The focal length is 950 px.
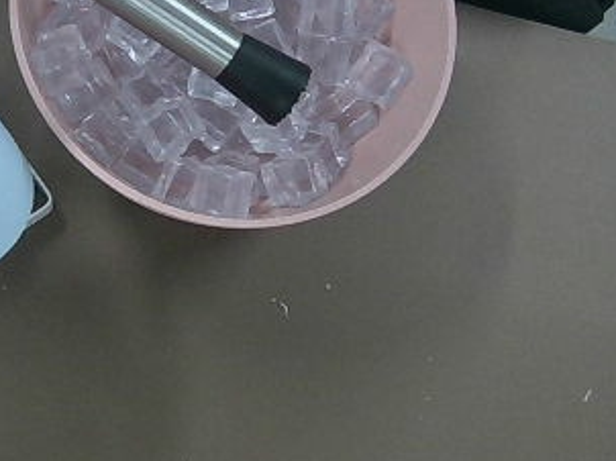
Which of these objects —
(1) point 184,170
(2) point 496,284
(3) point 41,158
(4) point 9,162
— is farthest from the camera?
(2) point 496,284

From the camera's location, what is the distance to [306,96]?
18.00 inches

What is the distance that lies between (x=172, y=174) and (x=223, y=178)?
0.080 ft

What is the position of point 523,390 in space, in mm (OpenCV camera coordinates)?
(109, 82, 506)

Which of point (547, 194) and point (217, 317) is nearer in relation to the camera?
point (217, 317)

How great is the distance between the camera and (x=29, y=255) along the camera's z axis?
0.460 meters

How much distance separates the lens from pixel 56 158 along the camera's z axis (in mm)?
472

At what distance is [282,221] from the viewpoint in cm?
39.7

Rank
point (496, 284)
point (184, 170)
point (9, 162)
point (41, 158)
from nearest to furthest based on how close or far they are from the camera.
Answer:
point (9, 162) → point (184, 170) → point (41, 158) → point (496, 284)

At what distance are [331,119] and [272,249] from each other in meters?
0.076

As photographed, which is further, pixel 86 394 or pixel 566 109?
pixel 566 109

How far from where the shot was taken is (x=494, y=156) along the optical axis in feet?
1.735

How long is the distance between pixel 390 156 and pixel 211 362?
0.452 feet

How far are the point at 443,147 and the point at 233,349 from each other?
0.522 ft

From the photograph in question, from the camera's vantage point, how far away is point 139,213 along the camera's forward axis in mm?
477

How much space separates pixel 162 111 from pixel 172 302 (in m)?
0.098

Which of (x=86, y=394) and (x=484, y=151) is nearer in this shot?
(x=86, y=394)

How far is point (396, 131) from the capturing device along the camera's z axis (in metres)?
0.439

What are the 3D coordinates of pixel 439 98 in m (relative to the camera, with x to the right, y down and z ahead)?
(0.058, -0.058, 0.424)

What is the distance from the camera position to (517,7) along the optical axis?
1.810 ft

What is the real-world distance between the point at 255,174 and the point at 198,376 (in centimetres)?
10.5

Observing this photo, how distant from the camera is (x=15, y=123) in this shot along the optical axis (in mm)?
471

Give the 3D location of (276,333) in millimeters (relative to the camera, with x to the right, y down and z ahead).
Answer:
(-16, 52, 481)
